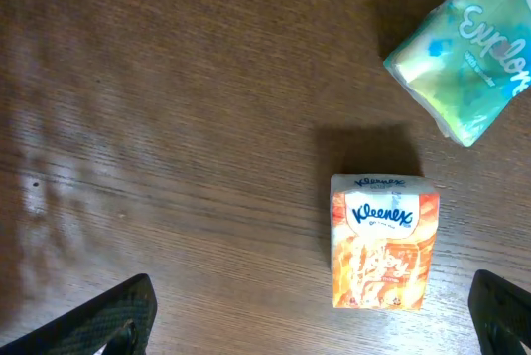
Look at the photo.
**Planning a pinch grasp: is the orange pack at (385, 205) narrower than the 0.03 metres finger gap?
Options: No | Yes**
No

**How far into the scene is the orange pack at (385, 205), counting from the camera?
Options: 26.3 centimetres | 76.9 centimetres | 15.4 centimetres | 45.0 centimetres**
15.4 centimetres

